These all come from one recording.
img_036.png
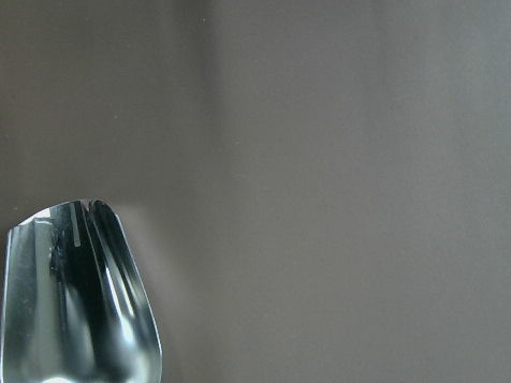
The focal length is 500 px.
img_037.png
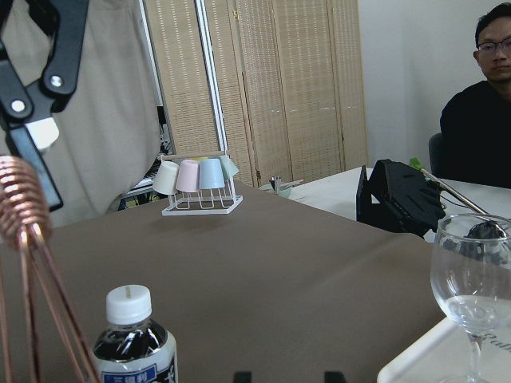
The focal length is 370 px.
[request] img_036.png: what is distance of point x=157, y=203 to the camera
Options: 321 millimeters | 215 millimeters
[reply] 321 millimeters
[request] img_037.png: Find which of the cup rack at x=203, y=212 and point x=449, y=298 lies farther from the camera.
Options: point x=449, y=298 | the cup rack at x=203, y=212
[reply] the cup rack at x=203, y=212
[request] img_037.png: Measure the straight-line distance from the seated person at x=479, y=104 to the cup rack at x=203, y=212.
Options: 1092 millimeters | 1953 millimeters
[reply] 1092 millimeters
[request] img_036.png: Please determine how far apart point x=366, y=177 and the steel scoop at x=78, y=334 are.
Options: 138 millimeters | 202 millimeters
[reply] 202 millimeters
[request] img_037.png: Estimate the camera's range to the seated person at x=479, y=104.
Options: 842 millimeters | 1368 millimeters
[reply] 1368 millimeters
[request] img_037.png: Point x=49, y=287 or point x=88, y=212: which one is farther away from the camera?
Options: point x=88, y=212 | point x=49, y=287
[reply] point x=88, y=212
